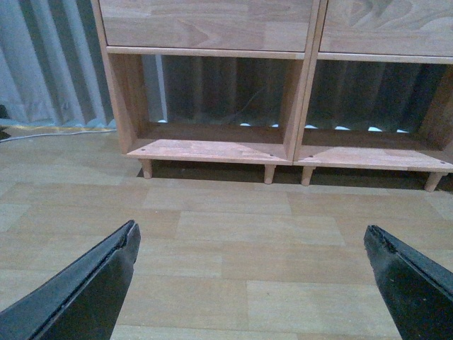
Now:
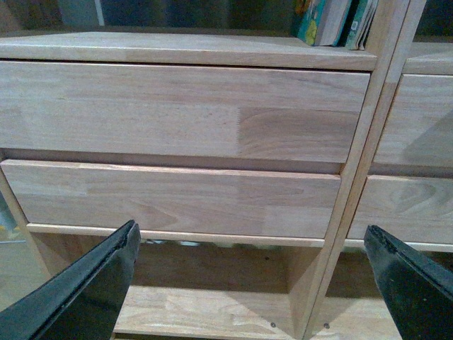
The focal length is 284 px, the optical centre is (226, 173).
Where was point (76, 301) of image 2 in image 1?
on the gripper
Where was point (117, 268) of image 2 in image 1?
on the gripper
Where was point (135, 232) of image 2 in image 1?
on the gripper
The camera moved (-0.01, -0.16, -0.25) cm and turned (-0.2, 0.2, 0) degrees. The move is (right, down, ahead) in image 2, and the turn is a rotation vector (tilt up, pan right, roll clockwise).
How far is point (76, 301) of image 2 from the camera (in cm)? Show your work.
In image 1: it moves with the camera, so can't triangulate
Depth by eye ~ 6.5 cm
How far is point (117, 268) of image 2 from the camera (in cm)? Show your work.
In image 1: it moves with the camera, so can't triangulate
Depth by eye ~ 8.3 cm
